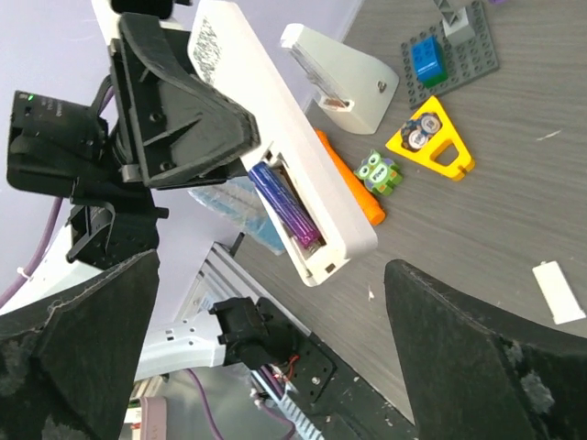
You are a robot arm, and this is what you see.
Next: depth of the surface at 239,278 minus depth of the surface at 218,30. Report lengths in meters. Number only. 0.585
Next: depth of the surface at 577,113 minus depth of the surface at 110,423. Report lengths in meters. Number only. 0.349
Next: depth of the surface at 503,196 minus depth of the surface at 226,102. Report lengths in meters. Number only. 0.300
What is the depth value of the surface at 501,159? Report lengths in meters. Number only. 0.500
